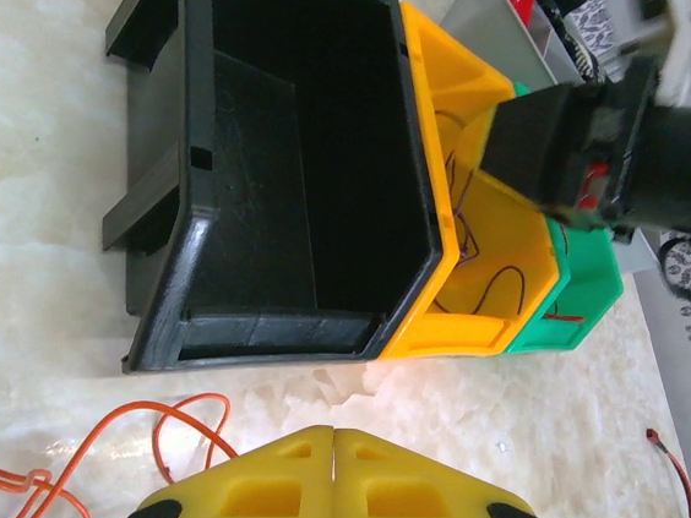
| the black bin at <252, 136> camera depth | 0.258 meters |
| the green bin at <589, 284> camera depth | 0.391 meters |
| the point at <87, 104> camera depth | 0.201 meters |
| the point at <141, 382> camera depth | 0.184 meters |
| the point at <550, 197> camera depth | 0.240 meters |
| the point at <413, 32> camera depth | 0.252 meters |
